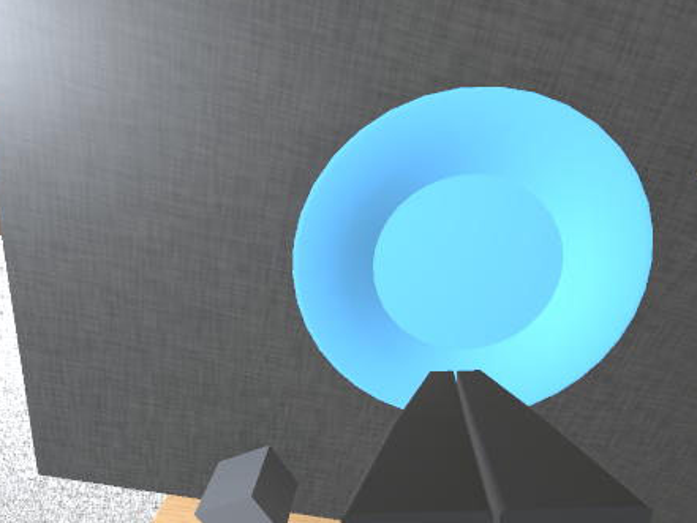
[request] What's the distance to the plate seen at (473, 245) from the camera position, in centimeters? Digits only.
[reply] 21.2
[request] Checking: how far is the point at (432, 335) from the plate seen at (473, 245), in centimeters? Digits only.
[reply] 5.7
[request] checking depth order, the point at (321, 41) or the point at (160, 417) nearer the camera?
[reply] point at (321, 41)
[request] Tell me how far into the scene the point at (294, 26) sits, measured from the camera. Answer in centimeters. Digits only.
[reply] 19.0
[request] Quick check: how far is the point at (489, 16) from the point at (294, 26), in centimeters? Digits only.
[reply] 8.1
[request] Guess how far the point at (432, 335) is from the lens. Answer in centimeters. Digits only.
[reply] 23.5
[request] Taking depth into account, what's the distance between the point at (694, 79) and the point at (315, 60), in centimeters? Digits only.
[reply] 16.7
